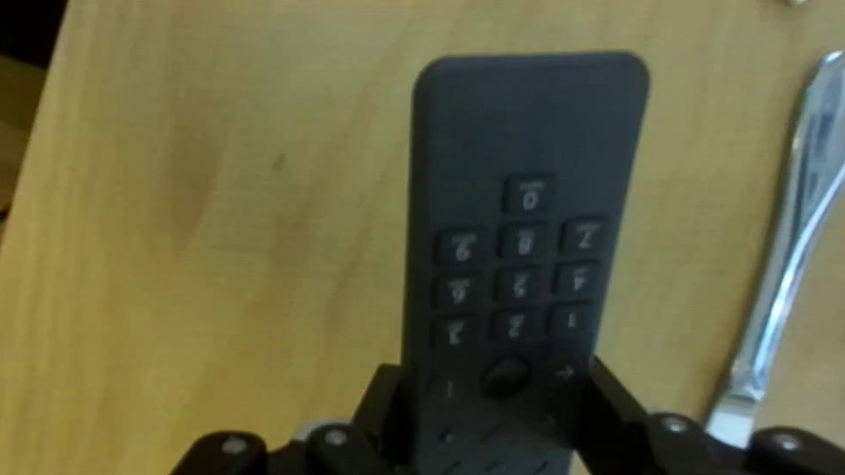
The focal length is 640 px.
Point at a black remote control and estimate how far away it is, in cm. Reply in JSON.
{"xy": [526, 120], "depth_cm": 11.8}
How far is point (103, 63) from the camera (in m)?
0.218
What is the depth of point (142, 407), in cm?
24.7
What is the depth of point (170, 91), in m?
0.221
